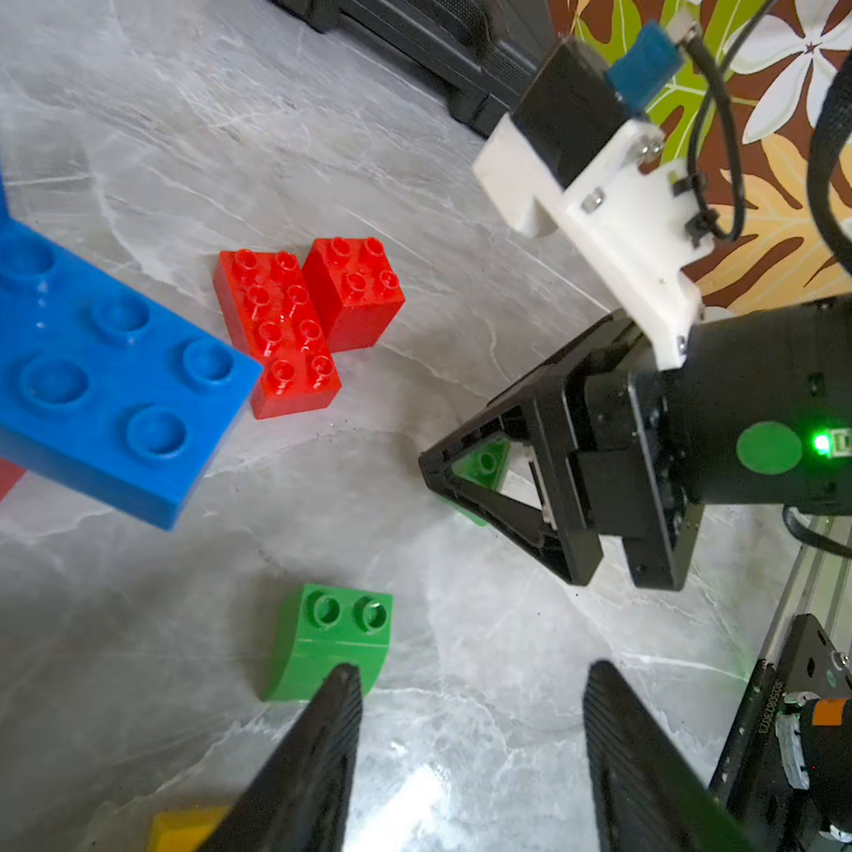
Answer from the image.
Query: If things can only be pushed leftward in the camera's view, which of the lime-green brick at column 331, row 623 or the yellow brick at column 184, row 823 should be pushed to widen the gap between them?
Result: the yellow brick
Query: To line the yellow brick at column 184, row 823 up horizontally with the lime-green brick at column 331, row 623 in the image, which way should it not slide, right or left?
Result: left
